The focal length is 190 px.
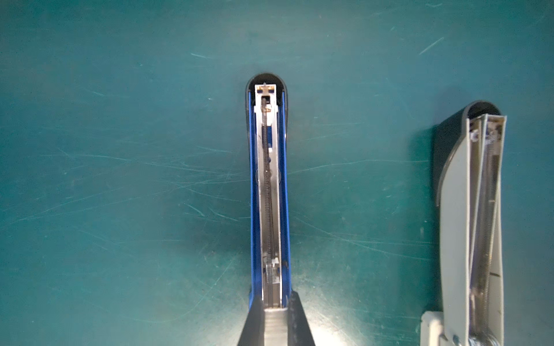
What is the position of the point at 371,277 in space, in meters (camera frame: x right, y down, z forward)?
(0.072, 0.064, 0.142)

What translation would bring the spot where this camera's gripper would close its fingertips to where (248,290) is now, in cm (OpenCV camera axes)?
(-1.8, 2.3, 4.7)

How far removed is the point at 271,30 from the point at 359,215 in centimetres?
15.2

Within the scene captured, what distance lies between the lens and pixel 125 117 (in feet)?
0.494

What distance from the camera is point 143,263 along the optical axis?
0.469 feet

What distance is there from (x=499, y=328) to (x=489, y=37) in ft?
0.639

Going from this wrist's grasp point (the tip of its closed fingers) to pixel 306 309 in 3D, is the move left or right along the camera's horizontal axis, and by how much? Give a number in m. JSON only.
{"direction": "right", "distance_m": 0.025}

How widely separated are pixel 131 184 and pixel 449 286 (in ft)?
0.756

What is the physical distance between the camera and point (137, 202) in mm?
146

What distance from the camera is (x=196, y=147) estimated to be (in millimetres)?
149

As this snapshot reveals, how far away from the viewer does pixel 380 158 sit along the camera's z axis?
0.485ft

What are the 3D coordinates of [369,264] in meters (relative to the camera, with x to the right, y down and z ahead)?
(0.070, 0.056, 0.143)

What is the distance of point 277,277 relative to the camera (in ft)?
0.355

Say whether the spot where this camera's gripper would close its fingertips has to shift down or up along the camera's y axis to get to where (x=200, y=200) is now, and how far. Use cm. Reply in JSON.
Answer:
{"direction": "up", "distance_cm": 3.8}

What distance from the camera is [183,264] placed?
0.143 meters

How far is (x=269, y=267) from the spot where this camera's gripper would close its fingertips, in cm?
1.6

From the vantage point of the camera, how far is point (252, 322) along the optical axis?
0.073 metres

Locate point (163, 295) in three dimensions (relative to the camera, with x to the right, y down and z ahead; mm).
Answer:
(-81, 77, 141)

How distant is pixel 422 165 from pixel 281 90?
12.0 centimetres

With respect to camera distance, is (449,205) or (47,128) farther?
(47,128)

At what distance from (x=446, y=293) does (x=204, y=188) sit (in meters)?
0.177

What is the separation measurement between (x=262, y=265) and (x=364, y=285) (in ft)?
0.276

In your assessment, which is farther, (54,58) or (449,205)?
(54,58)

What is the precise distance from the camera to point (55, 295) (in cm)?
14.2
